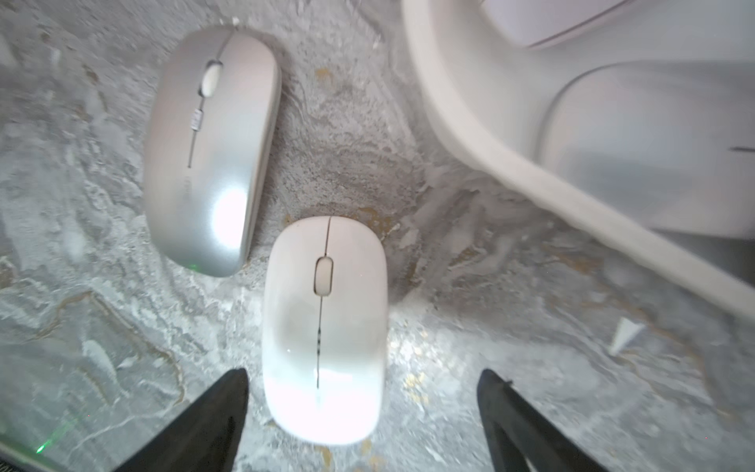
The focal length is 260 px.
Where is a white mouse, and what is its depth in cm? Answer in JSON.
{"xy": [326, 284], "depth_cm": 11.2}
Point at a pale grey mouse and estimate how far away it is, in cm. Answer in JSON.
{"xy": [218, 91], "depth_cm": 11.2}
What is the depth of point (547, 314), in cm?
13.0
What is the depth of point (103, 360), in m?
0.166
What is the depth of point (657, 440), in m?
0.131
